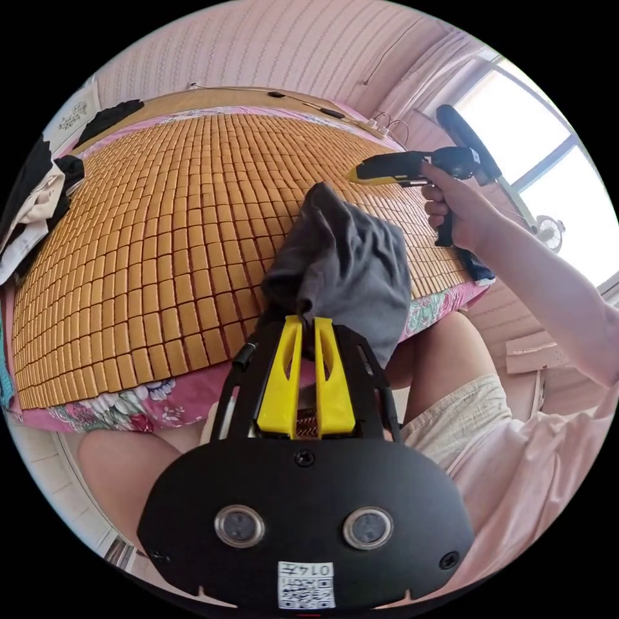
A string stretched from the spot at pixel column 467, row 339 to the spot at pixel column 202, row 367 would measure 0.579 metres.
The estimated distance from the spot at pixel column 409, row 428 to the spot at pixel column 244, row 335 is 0.369 metres.
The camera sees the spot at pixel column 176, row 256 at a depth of 0.241 metres.
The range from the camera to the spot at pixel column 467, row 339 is 0.369 metres.
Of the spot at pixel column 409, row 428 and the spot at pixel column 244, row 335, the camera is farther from the spot at pixel column 409, row 428.
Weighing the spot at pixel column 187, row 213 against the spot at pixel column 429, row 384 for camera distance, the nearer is the spot at pixel column 187, row 213.
